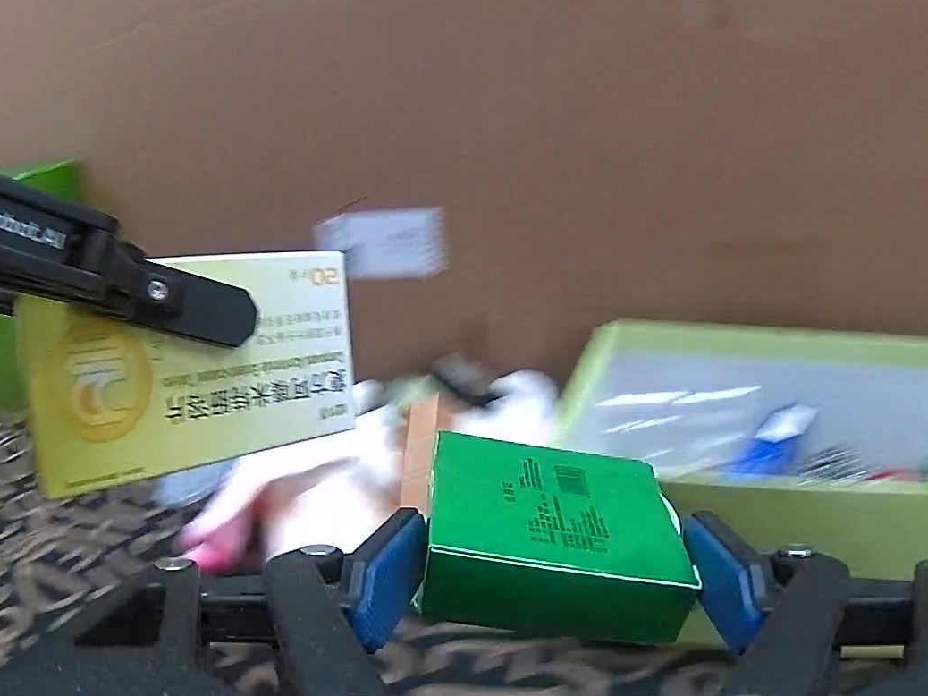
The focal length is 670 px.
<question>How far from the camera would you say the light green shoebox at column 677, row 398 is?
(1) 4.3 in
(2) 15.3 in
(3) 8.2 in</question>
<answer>2</answer>
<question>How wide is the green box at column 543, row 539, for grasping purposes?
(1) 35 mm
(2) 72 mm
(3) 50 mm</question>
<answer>3</answer>
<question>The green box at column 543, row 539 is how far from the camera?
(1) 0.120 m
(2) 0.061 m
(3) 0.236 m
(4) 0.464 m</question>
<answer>1</answer>
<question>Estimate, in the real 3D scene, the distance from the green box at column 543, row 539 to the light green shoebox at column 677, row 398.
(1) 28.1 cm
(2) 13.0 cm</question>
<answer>1</answer>
